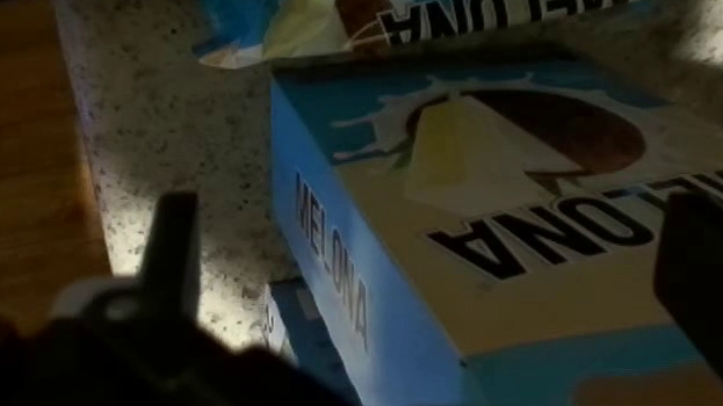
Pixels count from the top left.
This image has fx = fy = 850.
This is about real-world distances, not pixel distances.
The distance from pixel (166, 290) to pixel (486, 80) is 25 centimetres.
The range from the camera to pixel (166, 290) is 12 centimetres.
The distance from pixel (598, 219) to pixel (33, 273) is 126 centimetres.
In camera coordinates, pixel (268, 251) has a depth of 41 centimetres.
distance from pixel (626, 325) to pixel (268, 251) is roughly 23 centimetres
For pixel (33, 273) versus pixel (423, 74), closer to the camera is pixel (423, 74).
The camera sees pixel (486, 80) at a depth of 35 centimetres.
